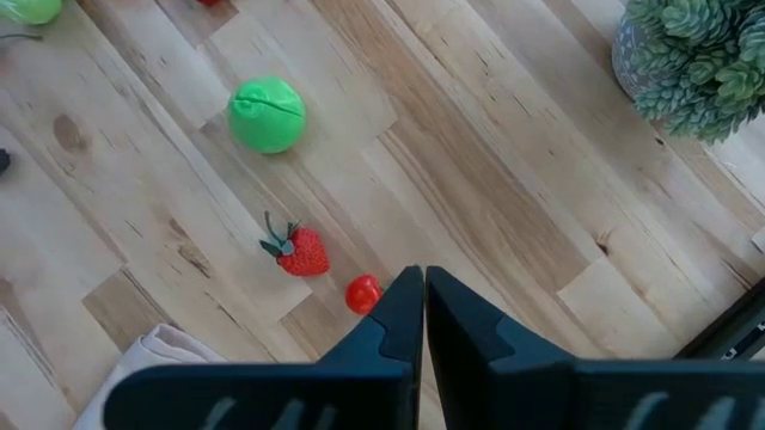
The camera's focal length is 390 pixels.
**Question:** If this image loads line by line from the bottom up, which of the green round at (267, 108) or the strawberry at (295, 250) appears on screen first?
**Answer:** the strawberry

**Question:** If a plan requires the green round to be left of the gripper in the camera view, is that requirement met?
**Answer:** yes

